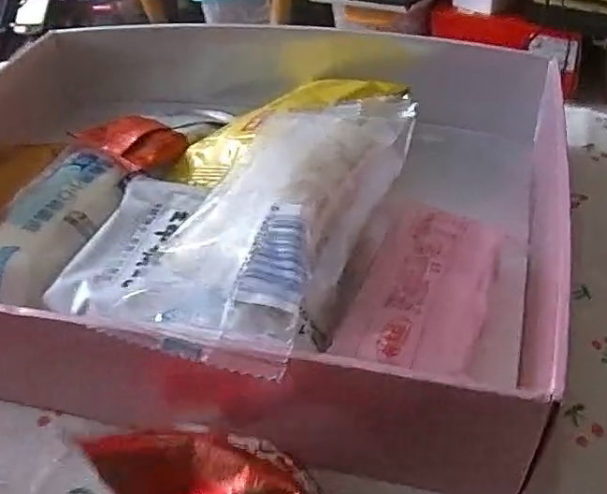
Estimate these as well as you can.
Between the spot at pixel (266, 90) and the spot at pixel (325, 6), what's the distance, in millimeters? Around 907 millimeters.
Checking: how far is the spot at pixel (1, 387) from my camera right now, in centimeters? Around 20 centimeters.
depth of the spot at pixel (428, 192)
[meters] Around 0.28 meters.
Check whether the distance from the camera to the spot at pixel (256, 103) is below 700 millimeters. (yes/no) Yes.
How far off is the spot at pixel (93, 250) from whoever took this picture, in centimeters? Around 23 centimeters.
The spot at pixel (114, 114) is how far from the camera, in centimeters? Around 35 centimeters.
